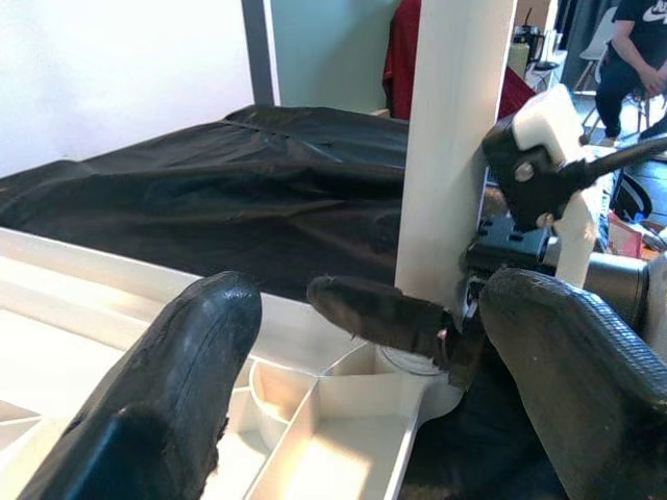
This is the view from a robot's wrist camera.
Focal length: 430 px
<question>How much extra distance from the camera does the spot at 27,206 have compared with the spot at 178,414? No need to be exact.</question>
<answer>By about 331 mm.</answer>
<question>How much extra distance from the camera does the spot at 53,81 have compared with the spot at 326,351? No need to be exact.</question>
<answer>By about 307 mm.</answer>
